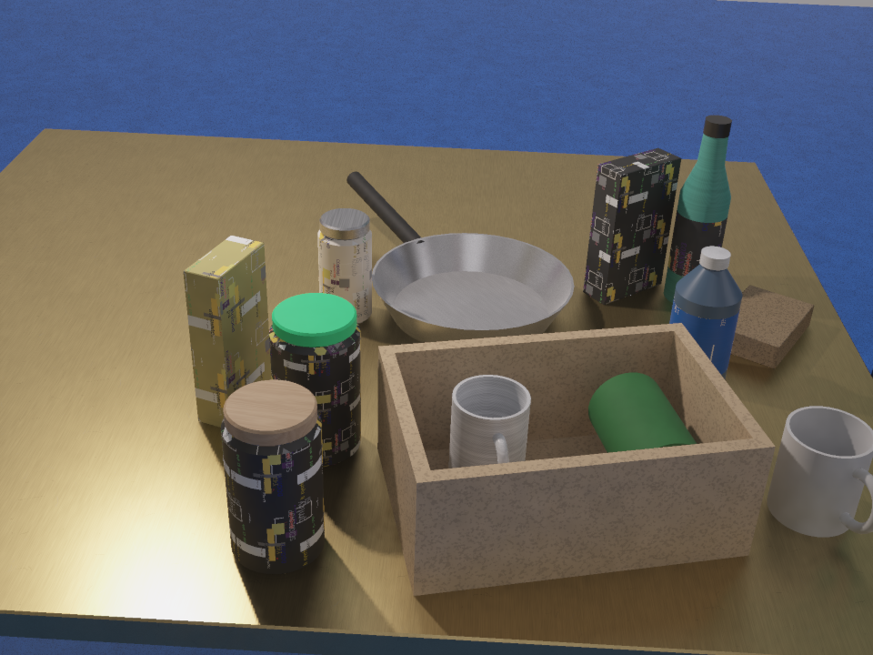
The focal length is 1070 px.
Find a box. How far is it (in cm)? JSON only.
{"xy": [768, 326], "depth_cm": 122.9}
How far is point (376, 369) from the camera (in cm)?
117.8
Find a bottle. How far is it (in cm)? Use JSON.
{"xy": [709, 306], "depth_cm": 111.3}
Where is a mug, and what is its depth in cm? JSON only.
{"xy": [820, 478], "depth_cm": 93.7}
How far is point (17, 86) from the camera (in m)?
3.80
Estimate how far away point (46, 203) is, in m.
1.51
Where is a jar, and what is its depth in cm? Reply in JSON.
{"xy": [346, 258], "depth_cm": 120.2}
